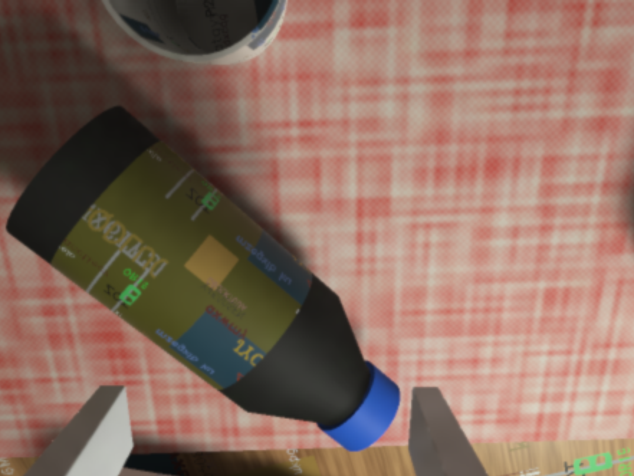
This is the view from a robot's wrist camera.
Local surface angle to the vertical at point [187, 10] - 89 degrees
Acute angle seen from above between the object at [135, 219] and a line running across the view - 43 degrees
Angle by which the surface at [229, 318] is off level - 14 degrees
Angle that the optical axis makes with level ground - 73 degrees
